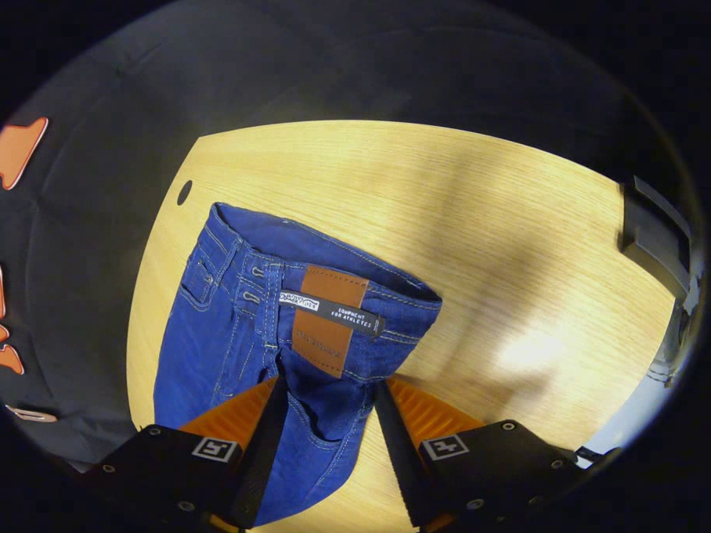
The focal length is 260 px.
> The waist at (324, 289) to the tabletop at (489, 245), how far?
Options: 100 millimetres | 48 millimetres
100 millimetres
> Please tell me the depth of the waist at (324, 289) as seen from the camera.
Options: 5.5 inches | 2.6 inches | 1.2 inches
5.5 inches
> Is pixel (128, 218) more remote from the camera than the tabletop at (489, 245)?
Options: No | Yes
Yes
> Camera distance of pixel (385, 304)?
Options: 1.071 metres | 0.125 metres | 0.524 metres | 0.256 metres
0.125 metres
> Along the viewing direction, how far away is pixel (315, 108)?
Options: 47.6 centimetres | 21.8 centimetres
47.6 centimetres
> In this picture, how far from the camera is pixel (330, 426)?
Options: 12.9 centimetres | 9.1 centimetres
12.9 centimetres
